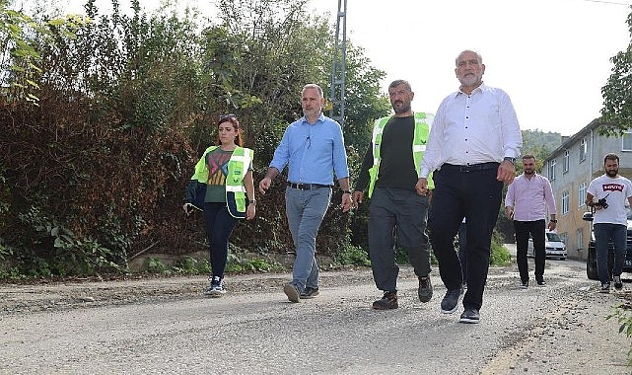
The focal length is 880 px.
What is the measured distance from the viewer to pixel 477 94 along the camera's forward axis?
7055 mm

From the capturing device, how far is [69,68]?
1190cm

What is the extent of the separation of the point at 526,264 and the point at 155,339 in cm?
710

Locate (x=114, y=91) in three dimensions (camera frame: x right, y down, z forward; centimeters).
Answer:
(-286, -137, 1249)

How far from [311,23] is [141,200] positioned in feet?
44.5

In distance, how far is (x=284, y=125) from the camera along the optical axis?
2064 cm

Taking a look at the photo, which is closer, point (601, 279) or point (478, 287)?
point (478, 287)

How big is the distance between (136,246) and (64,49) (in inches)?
120

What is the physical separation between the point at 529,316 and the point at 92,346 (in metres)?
3.71

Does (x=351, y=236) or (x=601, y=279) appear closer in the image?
(x=601, y=279)

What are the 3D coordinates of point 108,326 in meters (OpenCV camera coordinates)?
(-1.43, 0.96, 6.07)

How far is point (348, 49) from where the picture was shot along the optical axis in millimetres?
49719

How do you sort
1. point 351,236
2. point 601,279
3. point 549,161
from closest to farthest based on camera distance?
point 601,279, point 351,236, point 549,161

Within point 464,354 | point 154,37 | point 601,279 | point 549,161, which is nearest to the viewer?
point 464,354

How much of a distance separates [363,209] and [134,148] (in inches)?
378

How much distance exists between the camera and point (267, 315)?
6.89 m

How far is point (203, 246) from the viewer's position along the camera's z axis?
14430 millimetres

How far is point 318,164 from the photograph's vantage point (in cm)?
865

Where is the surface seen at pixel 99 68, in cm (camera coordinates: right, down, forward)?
(-306, -168, 1241)

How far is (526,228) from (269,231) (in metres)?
5.74

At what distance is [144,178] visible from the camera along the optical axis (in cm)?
1278

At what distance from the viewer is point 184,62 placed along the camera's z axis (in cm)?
1474

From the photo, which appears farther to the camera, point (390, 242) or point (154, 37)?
point (154, 37)
